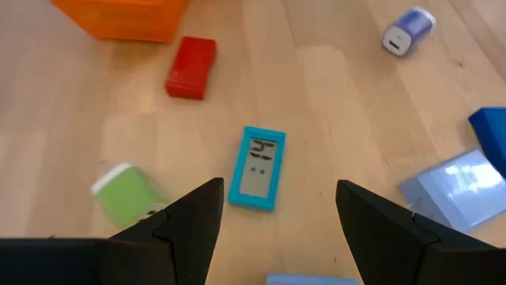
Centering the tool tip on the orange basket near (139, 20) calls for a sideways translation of 119 millimetres to the left.
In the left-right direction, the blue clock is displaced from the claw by 11 millimetres to the left.
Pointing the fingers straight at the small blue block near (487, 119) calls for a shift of 184 millimetres to the right and 3 millimetres up.
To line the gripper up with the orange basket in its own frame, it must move 84 millimetres up.
